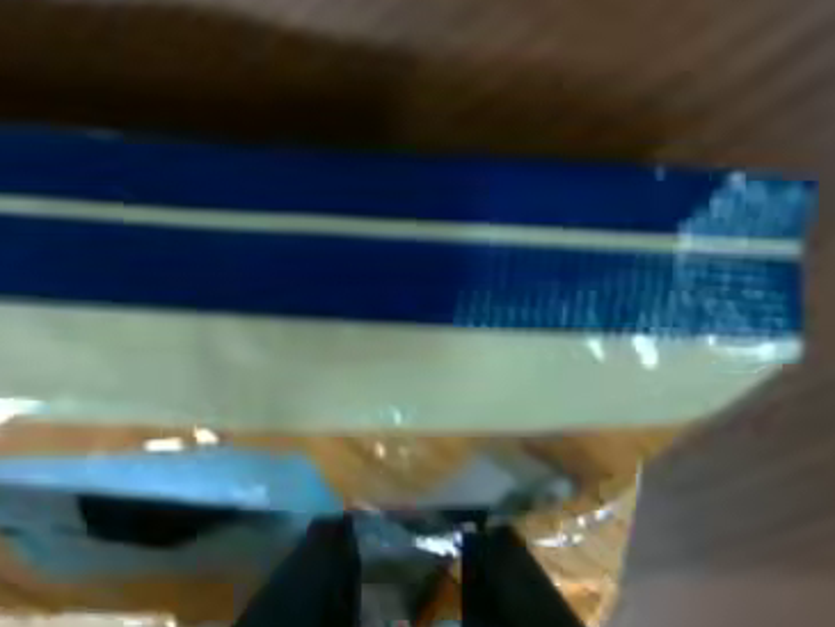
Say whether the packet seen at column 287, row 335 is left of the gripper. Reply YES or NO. YES
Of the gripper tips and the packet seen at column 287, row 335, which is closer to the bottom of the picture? the gripper tips
